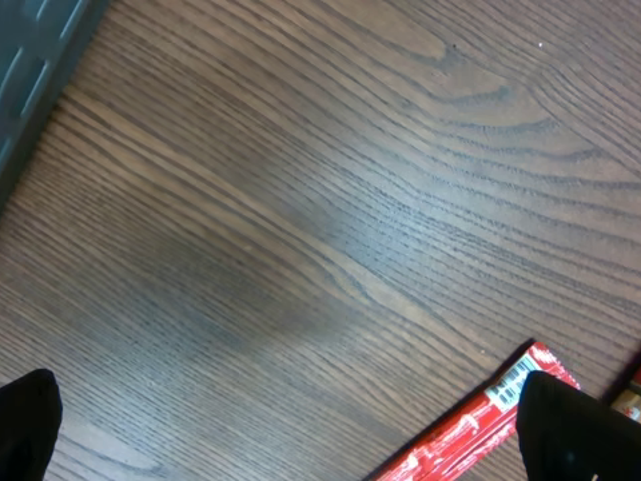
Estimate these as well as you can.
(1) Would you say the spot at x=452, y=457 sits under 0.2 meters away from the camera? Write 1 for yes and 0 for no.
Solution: 0
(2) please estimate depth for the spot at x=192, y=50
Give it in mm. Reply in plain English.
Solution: The estimated depth of the spot at x=192, y=50 from the camera is 221 millimeters.
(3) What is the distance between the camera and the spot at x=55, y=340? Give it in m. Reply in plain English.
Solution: Relative to the camera, the spot at x=55, y=340 sits at a depth of 0.232 meters.
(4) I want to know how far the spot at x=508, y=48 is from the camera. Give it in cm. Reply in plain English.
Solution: The z-distance from the camera to the spot at x=508, y=48 is 23.6 centimeters.
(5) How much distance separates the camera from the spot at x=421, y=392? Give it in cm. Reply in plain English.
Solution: The range from the camera to the spot at x=421, y=392 is 25.4 centimeters.
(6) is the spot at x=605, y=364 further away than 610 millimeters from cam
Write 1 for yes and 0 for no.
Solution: 0
